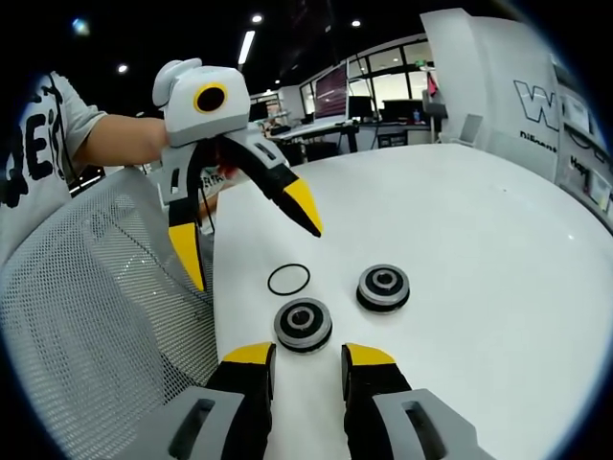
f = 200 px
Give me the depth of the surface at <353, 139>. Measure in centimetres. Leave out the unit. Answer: 74.8
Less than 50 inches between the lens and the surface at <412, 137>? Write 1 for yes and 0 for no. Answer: 0
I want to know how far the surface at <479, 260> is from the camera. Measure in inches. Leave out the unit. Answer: 6.6
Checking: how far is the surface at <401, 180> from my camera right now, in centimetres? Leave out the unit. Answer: 37.8
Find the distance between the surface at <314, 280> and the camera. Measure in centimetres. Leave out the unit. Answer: 19.4
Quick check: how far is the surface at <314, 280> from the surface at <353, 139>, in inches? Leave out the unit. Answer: 29.4
